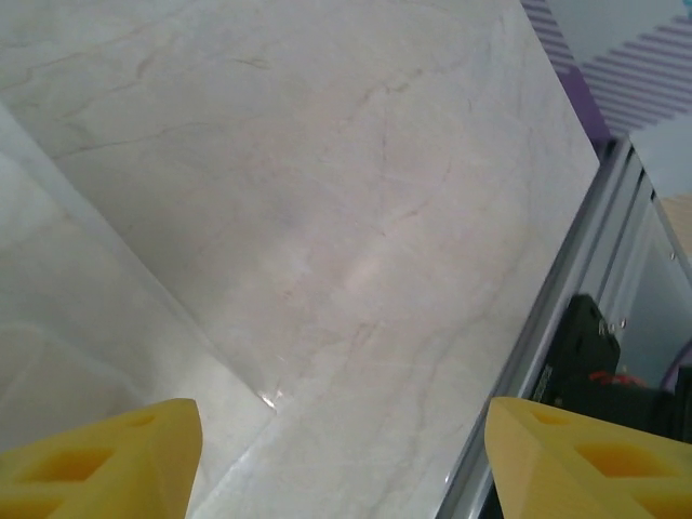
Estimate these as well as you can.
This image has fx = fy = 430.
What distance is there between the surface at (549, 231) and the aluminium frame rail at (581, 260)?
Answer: 4.6 centimeters.
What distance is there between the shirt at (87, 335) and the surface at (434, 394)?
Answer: 16.7 centimeters.
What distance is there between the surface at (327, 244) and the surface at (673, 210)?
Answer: 45.9 centimeters.
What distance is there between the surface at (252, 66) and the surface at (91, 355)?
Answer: 13.5 centimeters.
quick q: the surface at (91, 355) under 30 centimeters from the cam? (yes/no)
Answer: Yes.
